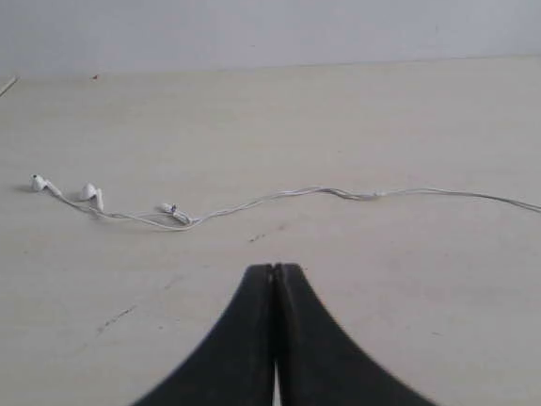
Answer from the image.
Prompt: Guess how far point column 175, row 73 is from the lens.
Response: Roughly 26.7 in from the viewpoint.

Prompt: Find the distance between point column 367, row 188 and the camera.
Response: Point column 367, row 188 sits about 17.3 in away.

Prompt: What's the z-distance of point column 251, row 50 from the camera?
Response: Depth: 25.8 in.

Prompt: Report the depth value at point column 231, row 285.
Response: It's roughly 14.0 in from the lens.

